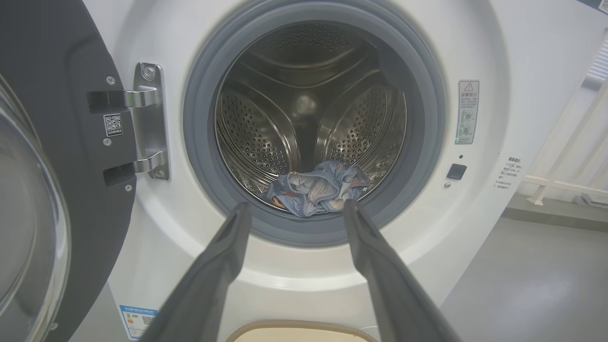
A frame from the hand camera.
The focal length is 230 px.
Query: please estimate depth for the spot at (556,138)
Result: 48.4 in.
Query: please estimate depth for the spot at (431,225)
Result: 14.3 in.
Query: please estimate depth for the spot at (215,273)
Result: 2.7 in.
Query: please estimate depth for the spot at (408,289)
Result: 2.4 in.
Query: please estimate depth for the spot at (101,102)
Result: 7.9 in.
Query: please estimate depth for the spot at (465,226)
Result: 13.6 in.
